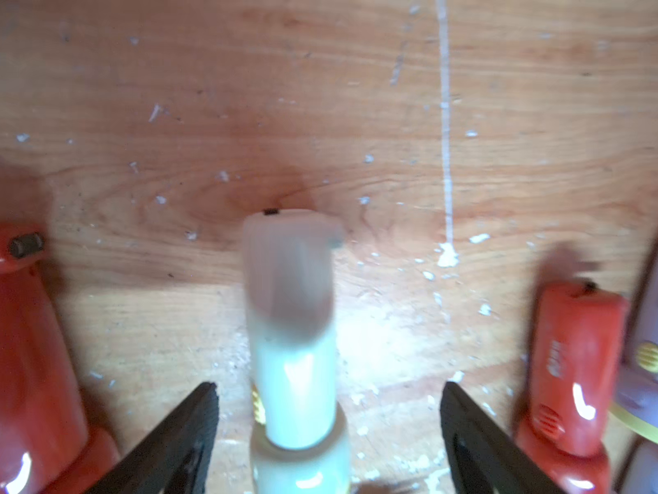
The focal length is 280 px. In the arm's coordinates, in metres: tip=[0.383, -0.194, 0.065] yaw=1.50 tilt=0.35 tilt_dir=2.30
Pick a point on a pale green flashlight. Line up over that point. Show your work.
Pale green flashlight: at (290, 385)
Where the gripper would land: (319, 371)
Gap right in the picture ≈ -0.012 m
Gap up in the picture ≈ -0.004 m
Picture right, in the arm's axes = (cos(yaw), sin(yaw)) = (cos(1.50), sin(1.50)) = (0.071, 0.997)
Picture up, in the arm's axes = (-sin(yaw), cos(yaw)) = (-0.997, 0.071)
Move = gap right × picture right + gap up × picture up = -0.012 × (0.071, 0.997) + (-0.004) × (-0.997, 0.071) = (0.003, -0.012) m
Goal = tip + move = (0.383, -0.194) + (0.003, -0.012) = (0.386, -0.206) m
Distance to move = √(0.003² + (-0.012)²) = 0.012 m
Lined up before the move (within 0.02 m)? 0.012 < 0.02, so yes
